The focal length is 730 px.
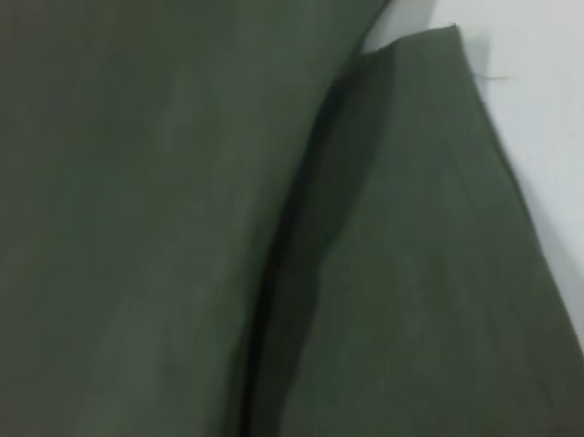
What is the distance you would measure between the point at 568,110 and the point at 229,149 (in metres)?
0.111

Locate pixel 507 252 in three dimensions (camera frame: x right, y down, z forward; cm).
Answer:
(6.6, 1.0, 22.5)

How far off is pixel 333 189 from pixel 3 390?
0.404ft

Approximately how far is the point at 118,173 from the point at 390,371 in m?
0.115

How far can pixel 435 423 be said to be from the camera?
211 millimetres

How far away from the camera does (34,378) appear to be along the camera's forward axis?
0.768 ft

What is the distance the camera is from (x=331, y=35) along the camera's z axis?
0.253m

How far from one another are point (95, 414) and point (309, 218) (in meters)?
0.090

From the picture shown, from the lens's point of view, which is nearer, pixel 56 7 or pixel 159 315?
pixel 159 315

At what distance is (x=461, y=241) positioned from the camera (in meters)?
0.227

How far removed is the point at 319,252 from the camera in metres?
0.234

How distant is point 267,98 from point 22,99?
0.306 ft

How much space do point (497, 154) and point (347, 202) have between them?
0.050 metres

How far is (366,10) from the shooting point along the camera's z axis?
255mm

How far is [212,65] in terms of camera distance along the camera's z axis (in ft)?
0.864

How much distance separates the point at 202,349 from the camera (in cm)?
22.5

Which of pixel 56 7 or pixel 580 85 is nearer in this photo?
pixel 580 85

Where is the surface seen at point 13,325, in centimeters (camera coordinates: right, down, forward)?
(-9.0, 3.5, 24.2)

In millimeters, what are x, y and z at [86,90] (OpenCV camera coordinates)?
(-74, -47, 271)

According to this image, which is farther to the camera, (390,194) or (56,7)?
(56,7)

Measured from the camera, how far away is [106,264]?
0.243m
